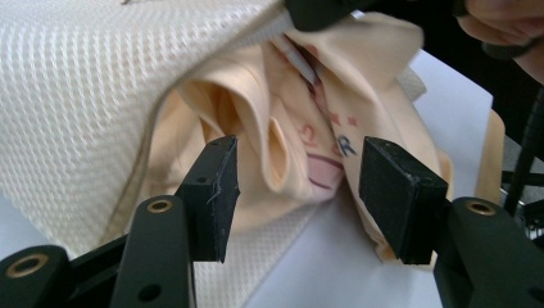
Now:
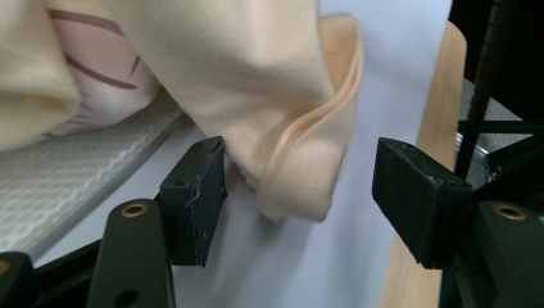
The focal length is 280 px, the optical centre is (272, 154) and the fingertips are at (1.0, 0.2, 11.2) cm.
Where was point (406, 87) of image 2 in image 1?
[461, 172]
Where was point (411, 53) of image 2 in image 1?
[463, 142]
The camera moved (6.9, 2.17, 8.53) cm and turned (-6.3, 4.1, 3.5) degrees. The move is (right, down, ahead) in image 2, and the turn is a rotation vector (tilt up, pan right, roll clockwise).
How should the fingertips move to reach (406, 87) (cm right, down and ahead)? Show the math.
In image 1: (461, 172)
Lens distortion: small
With the camera's turn undone = (461, 172) rotated by (6.3, -4.1, -3.5) degrees = (433, 131)
Shift in y = 131 - 87 = 44 px
Pixels from centre = 131 - 154 = -23 px
Depth = (focal length · move down - pixels from centre · move ahead) / shift = (280 · 2.17 - (-23) · 8.53) / 44 = (607.6 - (-196.19)) / 44 = 803.79 / 44 = 18.3 cm
Right of the camera = (x - centre x) · depth / focal length = (406 - 272) · 18.3 / 280 = 8.8 cm
Down from the camera = (y - centre y) · depth / focal length = (87 - 154) · 18.3 / 280 = -4.4 cm
Offset = (right, down, depth) - fingertips = (8.8, -4.4, 18.3) - (1.0, 0.2, 11.2) = (7.8, -4.6, 7.1) cm
Would closing now pinch that exact spot? no
